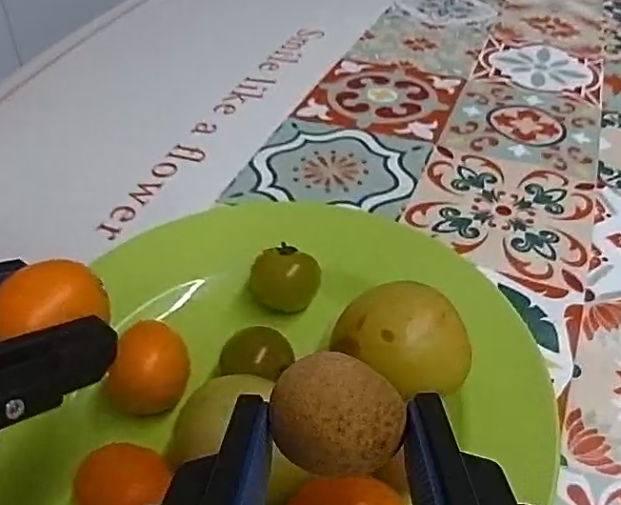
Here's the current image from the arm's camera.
In camera coordinates, the point at (x=312, y=254) has a depth of 0.27 meters.
In terms of distance to the camera, between the point at (x=162, y=243) and the point at (x=382, y=430) the larger belongs to the point at (x=162, y=243).
Checking the point at (x=331, y=422) against the point at (x=195, y=23), the farther from the camera turns out to be the point at (x=195, y=23).
Of the point at (x=295, y=435) and the point at (x=135, y=496), the one in front from the camera's view is the point at (x=295, y=435).
